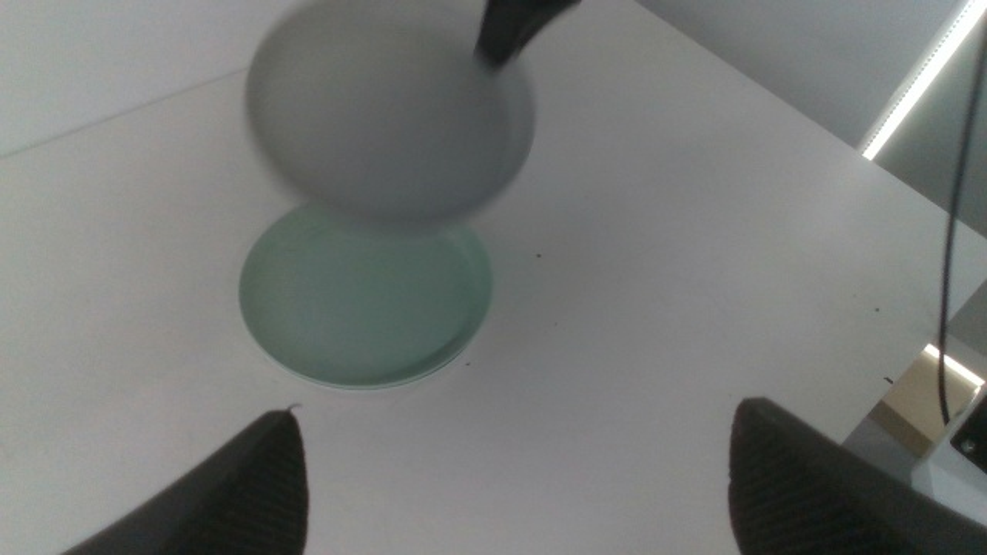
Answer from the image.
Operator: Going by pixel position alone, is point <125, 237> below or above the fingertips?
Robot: Above.
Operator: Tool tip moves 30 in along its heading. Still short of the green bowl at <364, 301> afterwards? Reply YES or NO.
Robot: NO.
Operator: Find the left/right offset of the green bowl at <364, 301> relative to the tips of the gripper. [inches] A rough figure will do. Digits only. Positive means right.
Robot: -4
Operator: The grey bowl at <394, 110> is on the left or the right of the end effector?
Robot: left
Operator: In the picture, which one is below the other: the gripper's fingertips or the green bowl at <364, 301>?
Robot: The gripper's fingertips.
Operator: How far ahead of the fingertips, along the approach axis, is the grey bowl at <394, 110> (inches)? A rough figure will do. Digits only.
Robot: 13
